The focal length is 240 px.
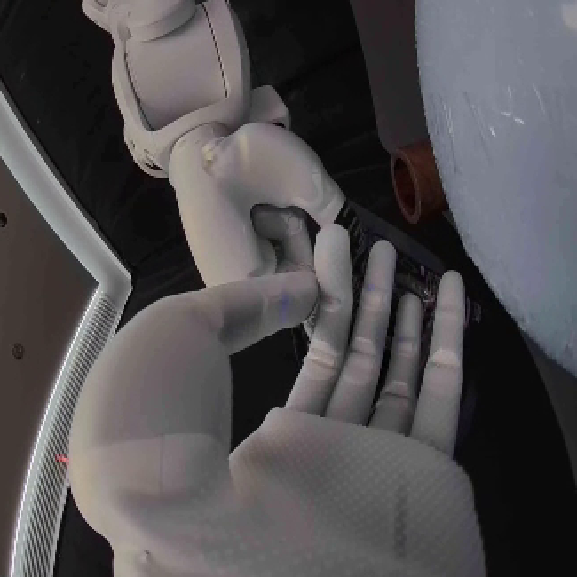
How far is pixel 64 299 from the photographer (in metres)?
0.97

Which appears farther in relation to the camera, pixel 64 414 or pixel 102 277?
pixel 102 277

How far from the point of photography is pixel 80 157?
3.146 feet

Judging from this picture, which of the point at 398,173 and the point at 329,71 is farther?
the point at 329,71

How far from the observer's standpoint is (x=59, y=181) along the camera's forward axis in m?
0.98

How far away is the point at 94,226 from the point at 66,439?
1.06 meters

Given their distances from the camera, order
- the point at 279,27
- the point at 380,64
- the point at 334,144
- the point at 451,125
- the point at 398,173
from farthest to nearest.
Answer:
the point at 334,144
the point at 279,27
the point at 380,64
the point at 398,173
the point at 451,125

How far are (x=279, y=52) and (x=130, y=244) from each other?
127.5 cm

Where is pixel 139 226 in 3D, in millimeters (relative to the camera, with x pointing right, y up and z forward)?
(-905, 313, 1268)

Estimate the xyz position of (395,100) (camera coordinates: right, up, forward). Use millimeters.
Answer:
(242, 332, 448)

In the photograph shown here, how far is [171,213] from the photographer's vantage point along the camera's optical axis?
1228mm

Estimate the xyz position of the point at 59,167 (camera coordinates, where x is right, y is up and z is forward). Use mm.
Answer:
(-1367, 609, 963)

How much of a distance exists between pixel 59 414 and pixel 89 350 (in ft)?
1.17

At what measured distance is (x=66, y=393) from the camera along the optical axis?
0.87 m

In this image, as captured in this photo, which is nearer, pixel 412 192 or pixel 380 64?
pixel 412 192

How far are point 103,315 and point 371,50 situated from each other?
166.2cm

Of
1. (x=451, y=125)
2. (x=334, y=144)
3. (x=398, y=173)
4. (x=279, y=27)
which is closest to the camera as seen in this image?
(x=451, y=125)

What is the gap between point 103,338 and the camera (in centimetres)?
118.0

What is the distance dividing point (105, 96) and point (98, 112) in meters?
0.09

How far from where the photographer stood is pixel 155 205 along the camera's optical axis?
46.85 inches

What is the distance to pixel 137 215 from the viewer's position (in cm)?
122.6

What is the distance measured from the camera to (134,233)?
1.30m

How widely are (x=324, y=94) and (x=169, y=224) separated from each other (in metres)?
0.99
